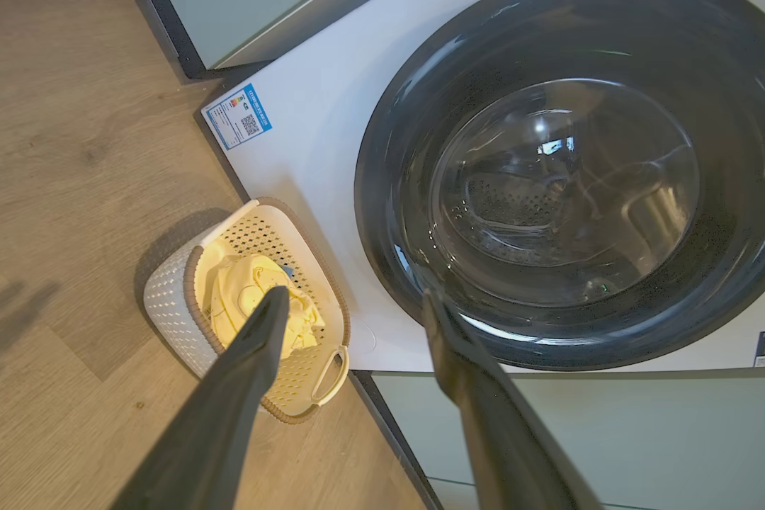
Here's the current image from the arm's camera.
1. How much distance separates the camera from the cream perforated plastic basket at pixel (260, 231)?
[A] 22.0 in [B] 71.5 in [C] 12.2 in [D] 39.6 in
A
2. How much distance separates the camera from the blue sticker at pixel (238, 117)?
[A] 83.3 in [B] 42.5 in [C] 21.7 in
C
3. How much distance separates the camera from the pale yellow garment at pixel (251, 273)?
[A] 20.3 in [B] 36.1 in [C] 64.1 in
A
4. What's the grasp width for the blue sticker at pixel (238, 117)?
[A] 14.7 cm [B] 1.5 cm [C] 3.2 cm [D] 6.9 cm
D
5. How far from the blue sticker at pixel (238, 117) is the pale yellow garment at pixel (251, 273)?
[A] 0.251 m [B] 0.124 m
A
